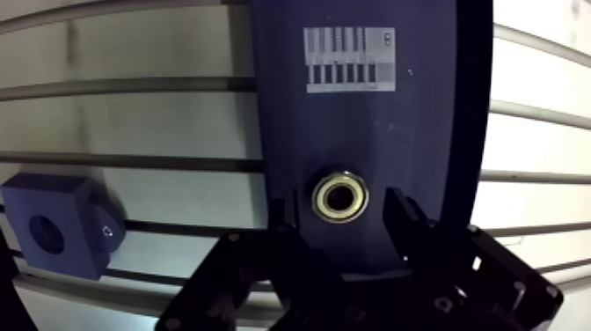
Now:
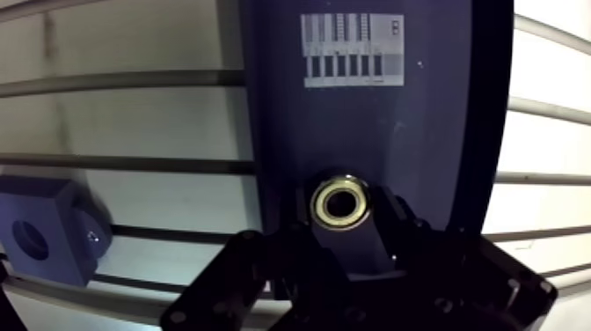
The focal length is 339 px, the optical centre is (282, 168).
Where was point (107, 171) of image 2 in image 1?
[124, 169]
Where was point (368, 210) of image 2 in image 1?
[365, 205]
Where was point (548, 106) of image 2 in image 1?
[532, 109]
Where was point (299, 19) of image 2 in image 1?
[302, 32]
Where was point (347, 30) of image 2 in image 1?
[345, 42]
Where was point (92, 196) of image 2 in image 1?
[108, 193]
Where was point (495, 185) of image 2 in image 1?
[480, 182]
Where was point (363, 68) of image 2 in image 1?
[359, 75]
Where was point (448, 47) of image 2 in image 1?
[436, 56]
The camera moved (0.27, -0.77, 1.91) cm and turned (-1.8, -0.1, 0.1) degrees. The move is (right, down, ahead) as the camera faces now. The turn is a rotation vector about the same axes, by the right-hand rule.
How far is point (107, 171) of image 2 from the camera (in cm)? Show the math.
Same point in image 1: (124, 169)
Lens distortion: too large to triangulate
Depth by eye ~ 18.8 cm
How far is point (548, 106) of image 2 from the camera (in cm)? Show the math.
Same point in image 1: (532, 109)
Lens distortion: too large to triangulate
Depth by eye ~ 17.1 cm
